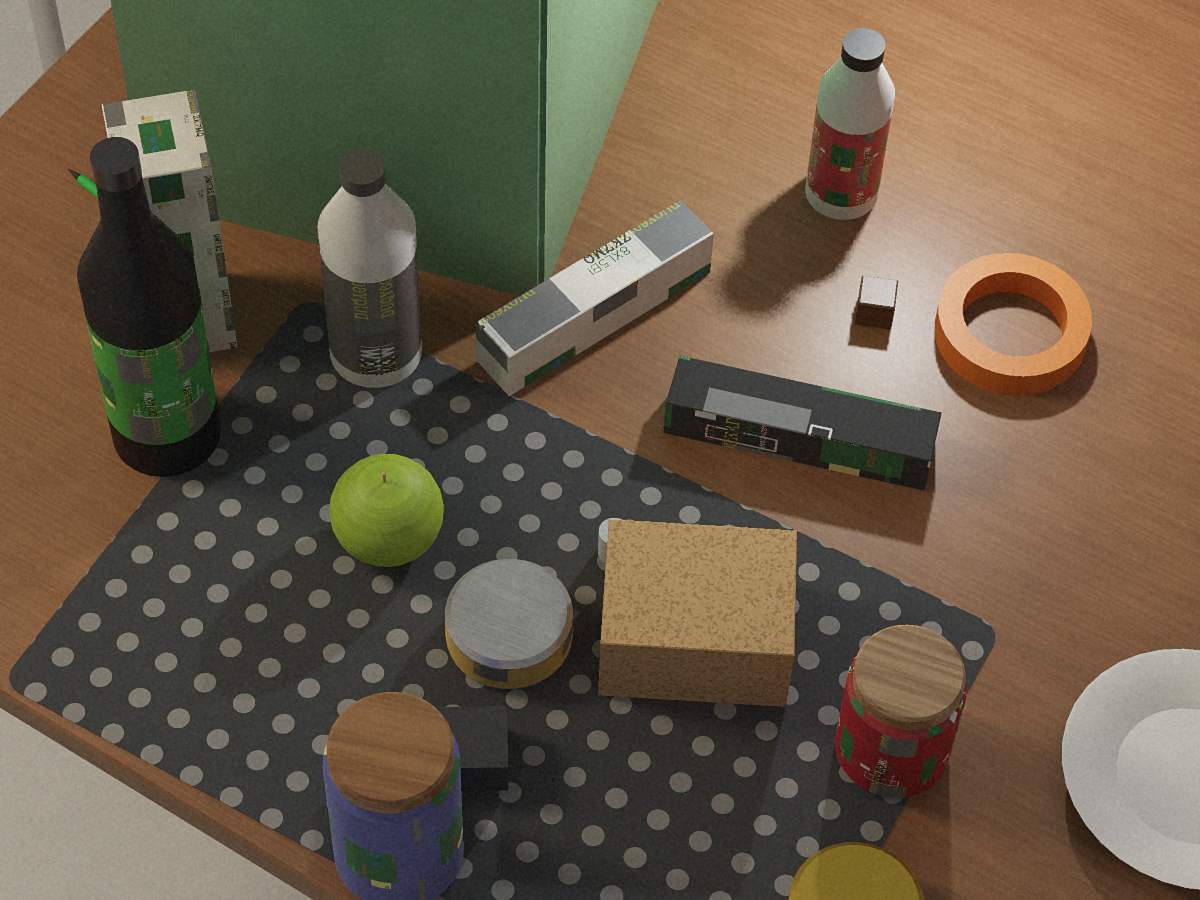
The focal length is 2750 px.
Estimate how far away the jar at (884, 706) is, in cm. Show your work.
Physical size ~ 7.4 cm
Opposite edges: (843, 696), (958, 725)
Apparent size = sqrt((958 - 843)**2 + (725 - 696)**2) = 119 px
Distance from the camera = focal length * physical size / apparent size = 2750 * 7.4 / 119 = 171.0 cm
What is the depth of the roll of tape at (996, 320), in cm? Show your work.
Physical size ~ 10.9 cm
Opposite edges: (938, 307), (1087, 341)
Apparent size = sqrt((1087 - 938)**2 + (341 - 307)**2) = 153 px
Distance from the camera = focal length * physical size / apparent size = 2750 * 10.9 / 153 = 195.9 cm
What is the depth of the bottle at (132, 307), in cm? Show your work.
Physical size ~ 7.4 cm
Opposite edges: (85, 315), (199, 297)
Apparent size = sqrt((199 - 85)**2 + (315 - 297)**2) = 115 px
Distance from the camera = focal length * physical size / apparent size = 2750 * 7.4 / 115 = 177.0 cm
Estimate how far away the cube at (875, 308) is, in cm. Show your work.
Physical size ~ 3.5 cm
Opposite edges: (873, 326), (880, 278)
Apparent size = sqrt((880 - 873)**2 + (326 - 278)**2) = 49 px
Distance from the camera = focal length * physical size / apparent size = 2750 * 3.5 / 49 = 196.4 cm
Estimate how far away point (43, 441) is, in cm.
193.1
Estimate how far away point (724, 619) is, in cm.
178.2
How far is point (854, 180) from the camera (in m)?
2.02
